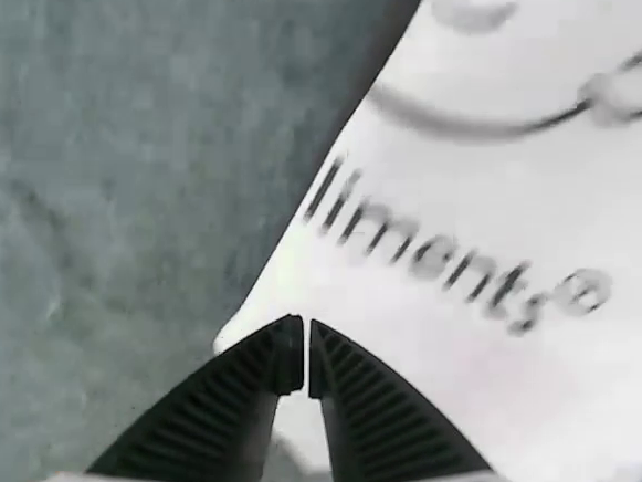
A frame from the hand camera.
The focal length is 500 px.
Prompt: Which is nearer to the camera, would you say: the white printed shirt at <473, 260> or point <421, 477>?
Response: point <421, 477>

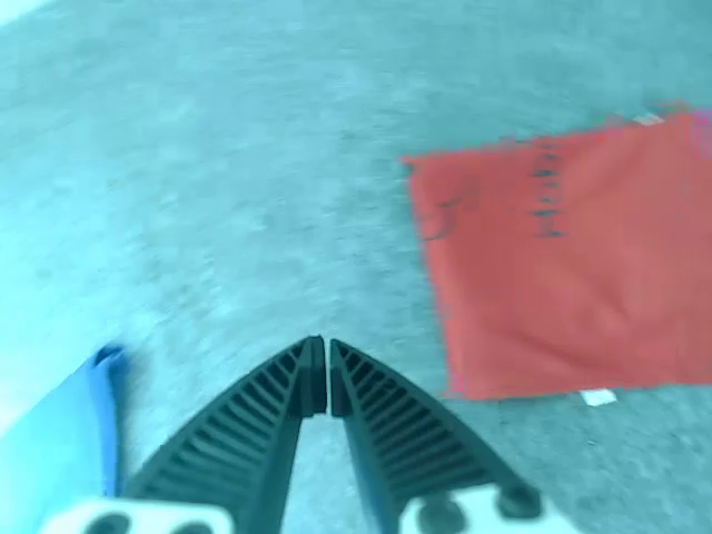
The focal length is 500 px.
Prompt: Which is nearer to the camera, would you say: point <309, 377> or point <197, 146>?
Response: point <309, 377>

